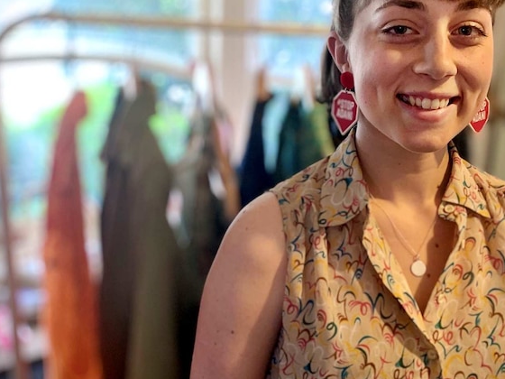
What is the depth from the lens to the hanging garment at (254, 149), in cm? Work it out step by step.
Edge pixels: (256, 100), (257, 196)
True size parallel to the image plane ~ 18.4 cm
Apparent size = sqrt((257 - 256)**2 + (196 - 100)**2) = 96 px
Focal length ~ 520 px
Distance from the camera = focal length * true size / apparent size = 520 * 18.4 / 96 = 99.7 cm
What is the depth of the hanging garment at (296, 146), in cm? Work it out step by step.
Edge pixels: (292, 98), (282, 181)
True size parallel to the image plane ~ 15.1 cm
Apparent size = sqrt((292 - 282)**2 + (181 - 98)**2) = 84 px
Distance from the camera = focal length * true size / apparent size = 520 * 15.1 / 84 = 93.5 cm
